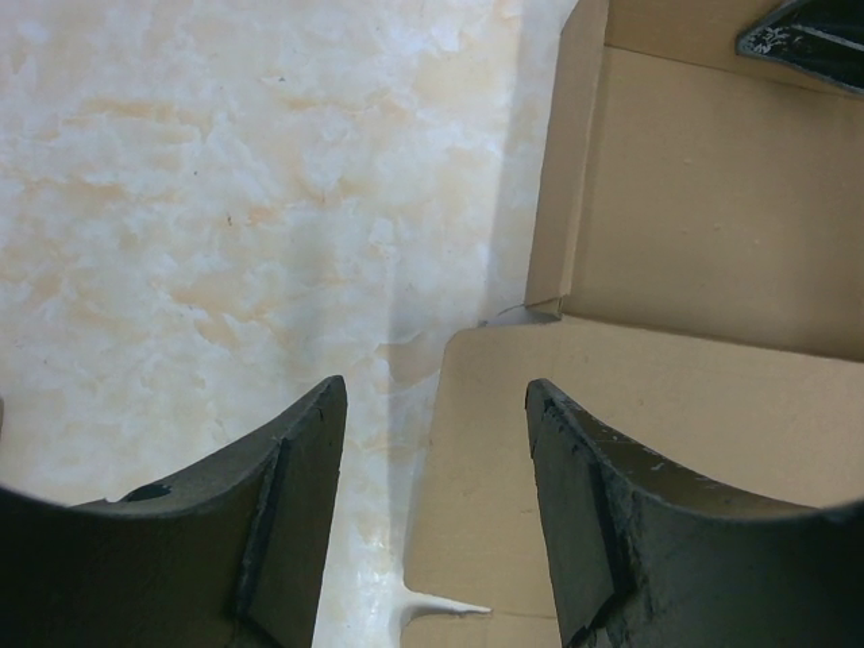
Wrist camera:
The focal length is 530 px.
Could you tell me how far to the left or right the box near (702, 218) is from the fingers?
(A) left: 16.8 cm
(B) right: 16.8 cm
(B)
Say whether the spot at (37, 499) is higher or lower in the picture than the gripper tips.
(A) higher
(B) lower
(B)
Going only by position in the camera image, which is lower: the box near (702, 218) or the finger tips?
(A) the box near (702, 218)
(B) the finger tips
(B)
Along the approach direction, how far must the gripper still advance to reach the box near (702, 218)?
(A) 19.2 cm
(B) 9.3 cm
(A)
